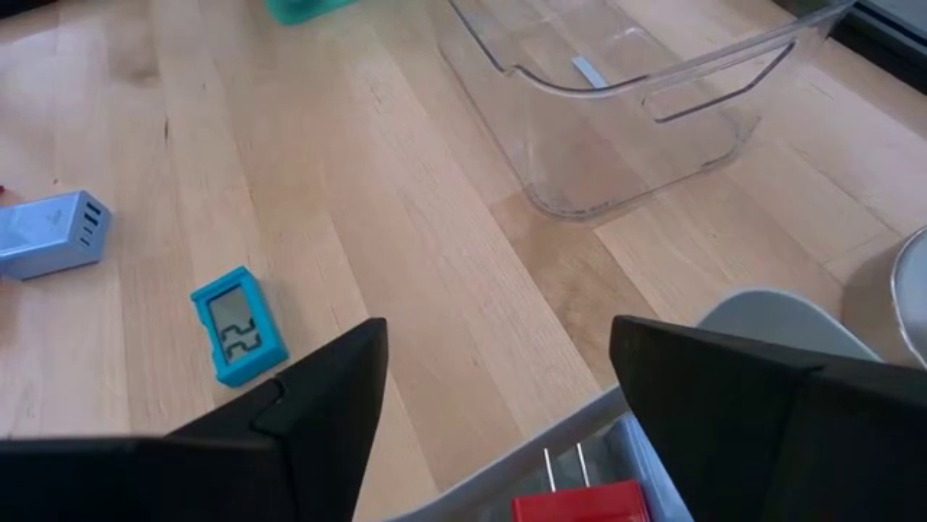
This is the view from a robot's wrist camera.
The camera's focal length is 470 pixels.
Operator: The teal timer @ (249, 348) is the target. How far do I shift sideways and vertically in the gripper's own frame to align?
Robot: left by 12.7 cm, down by 8.1 cm
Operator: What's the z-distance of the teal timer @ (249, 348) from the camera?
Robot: 25.7 cm
